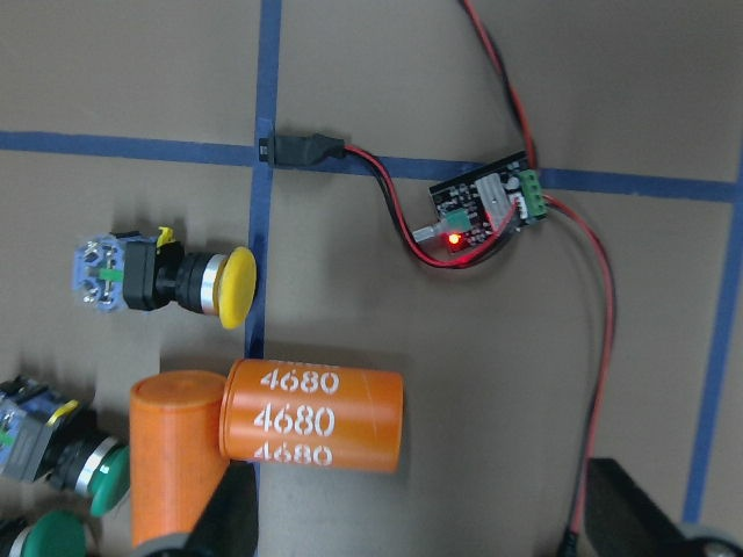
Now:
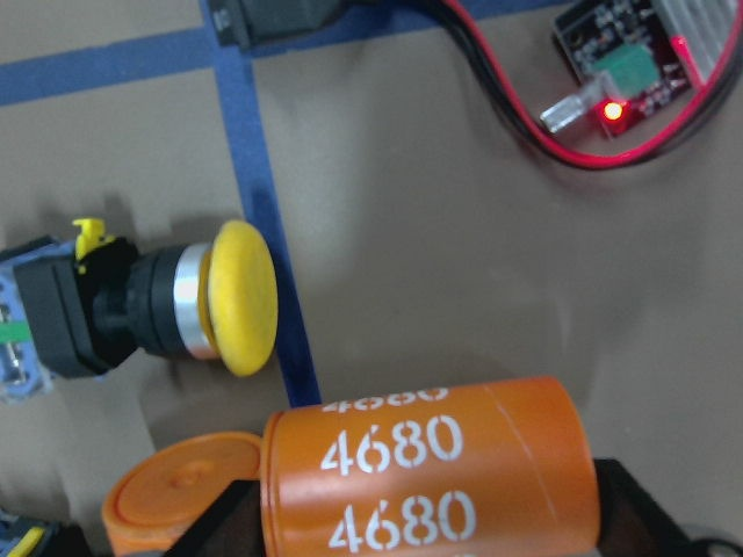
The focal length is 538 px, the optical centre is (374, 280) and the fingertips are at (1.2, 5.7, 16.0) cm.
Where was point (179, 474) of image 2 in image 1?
[175, 383]
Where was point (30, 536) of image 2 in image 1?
[70, 404]
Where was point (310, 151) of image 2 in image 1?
[292, 221]
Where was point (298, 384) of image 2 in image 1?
[253, 345]
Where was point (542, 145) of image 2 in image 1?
[410, 247]
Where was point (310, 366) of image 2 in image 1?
[264, 338]
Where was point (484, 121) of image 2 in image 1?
[387, 228]
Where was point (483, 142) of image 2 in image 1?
[384, 238]
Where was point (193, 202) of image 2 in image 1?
[222, 232]
